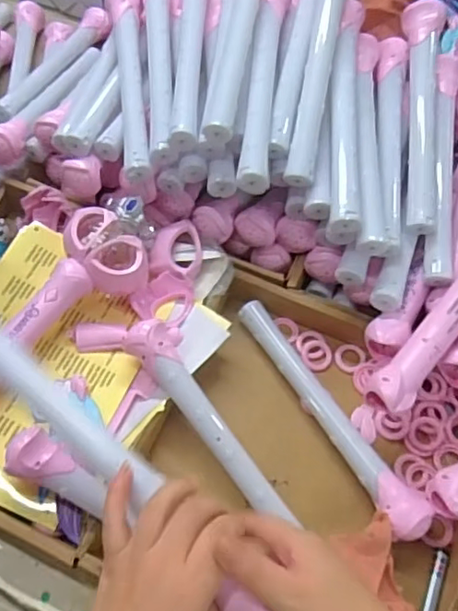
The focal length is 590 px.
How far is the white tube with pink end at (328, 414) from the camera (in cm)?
66.8
